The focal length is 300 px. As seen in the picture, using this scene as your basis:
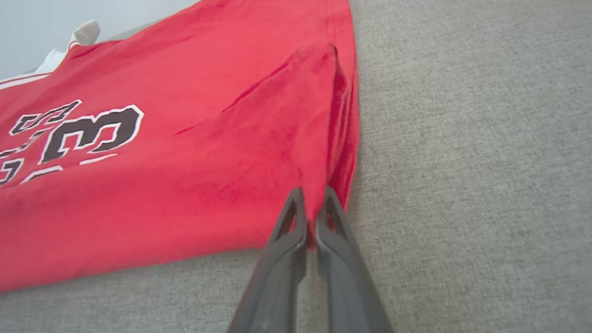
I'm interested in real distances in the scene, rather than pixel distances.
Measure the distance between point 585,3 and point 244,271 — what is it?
0.25 m

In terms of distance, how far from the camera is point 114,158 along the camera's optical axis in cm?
17.5

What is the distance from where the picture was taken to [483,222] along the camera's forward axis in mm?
105

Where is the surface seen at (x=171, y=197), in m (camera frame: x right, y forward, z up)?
(-0.061, 0.150, -0.016)

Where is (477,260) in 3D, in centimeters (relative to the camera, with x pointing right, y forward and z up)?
(6.6, 9.9, -3.4)

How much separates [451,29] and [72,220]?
24.4 cm

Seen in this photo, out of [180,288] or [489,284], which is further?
[180,288]

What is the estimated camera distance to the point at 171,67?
0.804 ft

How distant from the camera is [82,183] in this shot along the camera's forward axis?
0.17 metres

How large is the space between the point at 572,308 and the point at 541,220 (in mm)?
31

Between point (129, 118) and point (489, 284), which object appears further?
point (129, 118)

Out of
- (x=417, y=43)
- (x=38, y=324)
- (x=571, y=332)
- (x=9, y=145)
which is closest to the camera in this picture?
(x=571, y=332)

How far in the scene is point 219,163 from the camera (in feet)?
0.48

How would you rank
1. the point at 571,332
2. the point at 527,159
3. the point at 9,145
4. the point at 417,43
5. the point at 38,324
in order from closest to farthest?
the point at 571,332 → the point at 527,159 → the point at 38,324 → the point at 417,43 → the point at 9,145

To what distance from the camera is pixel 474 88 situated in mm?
144

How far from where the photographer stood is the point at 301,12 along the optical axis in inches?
9.36

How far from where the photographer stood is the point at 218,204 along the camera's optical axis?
142 millimetres

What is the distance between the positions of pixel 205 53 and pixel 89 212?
0.14 meters

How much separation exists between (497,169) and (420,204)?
3.6 cm

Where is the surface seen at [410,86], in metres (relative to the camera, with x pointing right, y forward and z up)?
(0.062, 0.157, 0.043)

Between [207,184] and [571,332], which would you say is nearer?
[571,332]

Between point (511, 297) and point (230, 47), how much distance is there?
0.23 metres

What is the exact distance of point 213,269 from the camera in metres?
0.13
